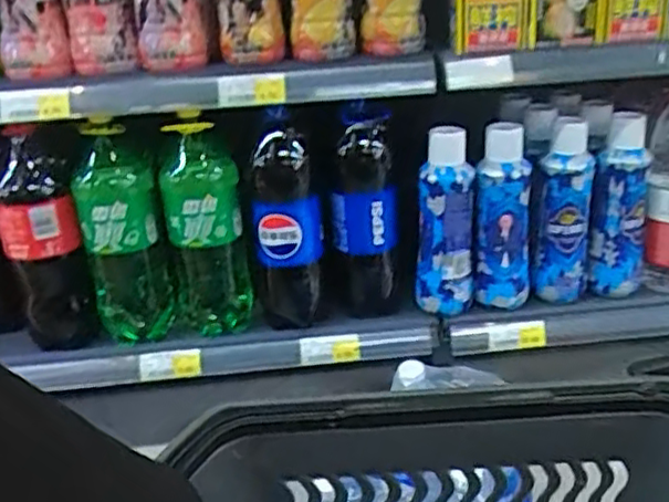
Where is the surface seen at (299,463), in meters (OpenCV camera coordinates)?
(-0.029, 0.175, 0.604)

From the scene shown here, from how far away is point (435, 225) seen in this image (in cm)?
105.9

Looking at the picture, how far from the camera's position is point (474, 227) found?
43.17 inches

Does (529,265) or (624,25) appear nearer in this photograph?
(624,25)

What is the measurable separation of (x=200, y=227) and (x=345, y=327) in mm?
262

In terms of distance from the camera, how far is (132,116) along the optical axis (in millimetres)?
1001

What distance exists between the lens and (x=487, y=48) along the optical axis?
1022 mm

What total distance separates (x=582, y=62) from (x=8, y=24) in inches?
30.02

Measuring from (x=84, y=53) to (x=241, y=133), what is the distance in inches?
8.76

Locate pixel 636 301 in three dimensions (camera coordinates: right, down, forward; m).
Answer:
(0.475, 0.079, 1.131)

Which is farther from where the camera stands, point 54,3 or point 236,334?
point 236,334

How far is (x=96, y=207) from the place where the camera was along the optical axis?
3.329 feet

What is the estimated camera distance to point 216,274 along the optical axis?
1103 millimetres

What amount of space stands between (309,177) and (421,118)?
18.1 centimetres

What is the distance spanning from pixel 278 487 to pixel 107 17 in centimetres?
64.9

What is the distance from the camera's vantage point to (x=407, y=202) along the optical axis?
1095 mm

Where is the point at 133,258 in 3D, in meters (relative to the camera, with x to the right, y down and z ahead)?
(-0.282, 0.010, 1.047)

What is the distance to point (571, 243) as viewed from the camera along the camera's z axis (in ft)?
3.670

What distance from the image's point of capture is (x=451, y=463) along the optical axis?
60.3 cm

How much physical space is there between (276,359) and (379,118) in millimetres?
384
